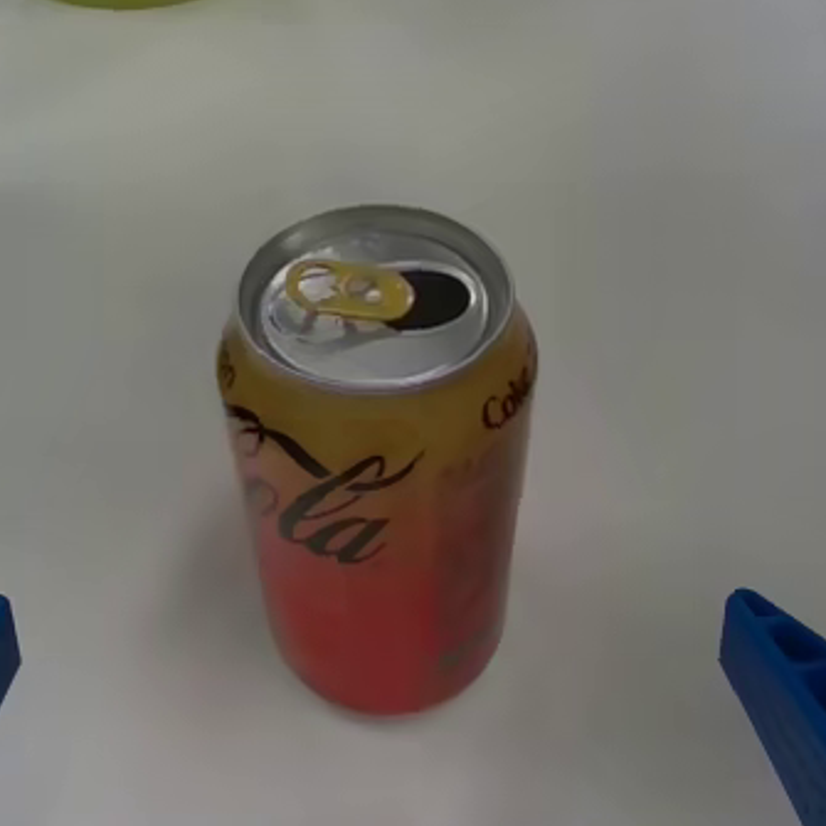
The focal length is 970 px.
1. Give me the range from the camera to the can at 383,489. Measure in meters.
0.185m
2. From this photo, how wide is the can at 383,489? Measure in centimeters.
6.3cm
